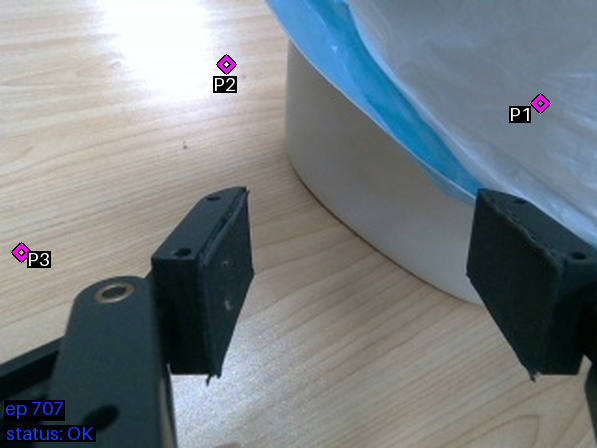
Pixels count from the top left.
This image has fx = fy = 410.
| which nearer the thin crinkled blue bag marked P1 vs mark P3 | thin crinkled blue bag marked P1 |
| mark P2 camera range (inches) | 11 |
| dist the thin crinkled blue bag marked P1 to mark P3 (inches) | 8 |
